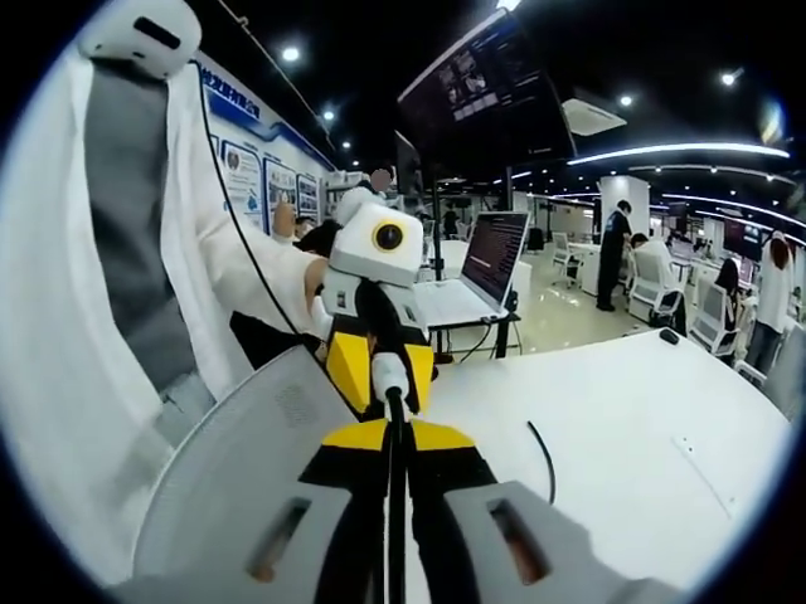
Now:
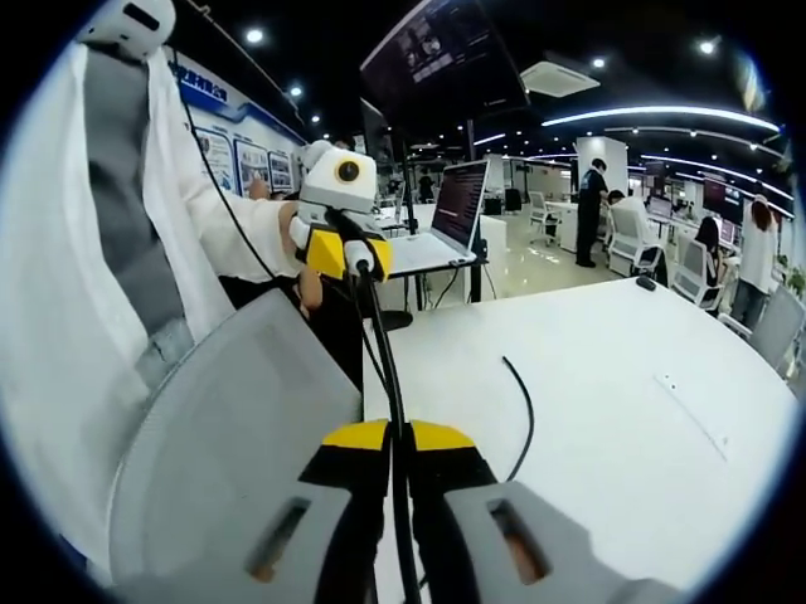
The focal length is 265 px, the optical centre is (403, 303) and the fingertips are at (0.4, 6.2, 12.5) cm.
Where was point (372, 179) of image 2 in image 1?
[417, 248]
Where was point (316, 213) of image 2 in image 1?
[345, 291]
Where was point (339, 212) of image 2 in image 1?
[375, 284]
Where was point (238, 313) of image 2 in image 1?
[259, 373]
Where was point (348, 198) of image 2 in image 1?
[386, 268]
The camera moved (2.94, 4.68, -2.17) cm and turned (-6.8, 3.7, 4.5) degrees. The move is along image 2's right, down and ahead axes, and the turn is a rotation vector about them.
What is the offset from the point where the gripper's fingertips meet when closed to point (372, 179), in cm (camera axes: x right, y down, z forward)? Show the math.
Match in image 1: (417, 248)
Lens distortion: too large to triangulate
Estimated depth: about 25.9 cm
Right of the camera: about -3.3 cm
Down from the camera: about -13.3 cm
Offset = (right, down, depth) - fingertips = (-3.3, -13.3, 25.9) - (0.4, 6.2, 12.5) = (-3.7, -19.5, 13.4) cm
Would closing now pinch that exact spot? no
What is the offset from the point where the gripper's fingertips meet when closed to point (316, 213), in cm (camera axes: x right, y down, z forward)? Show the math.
Match in image 1: (345, 291)
Lens distortion: too large to triangulate
Estimated depth: about 23.3 cm
Right of the camera: about -8.2 cm
Down from the camera: about -8.6 cm
Offset = (right, down, depth) - fingertips = (-8.2, -8.6, 23.3) - (0.4, 6.2, 12.5) = (-8.6, -14.8, 10.8) cm
Would closing now pinch that exact spot? no
